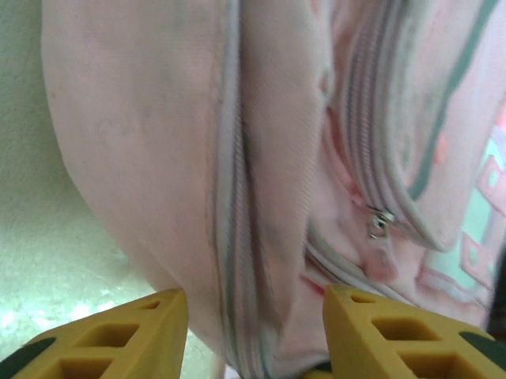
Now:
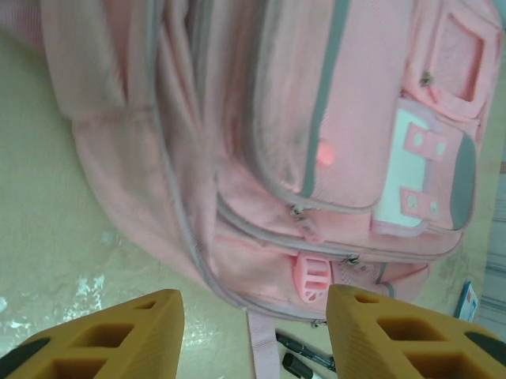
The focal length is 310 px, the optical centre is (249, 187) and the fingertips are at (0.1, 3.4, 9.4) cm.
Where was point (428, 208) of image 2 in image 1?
[485, 268]
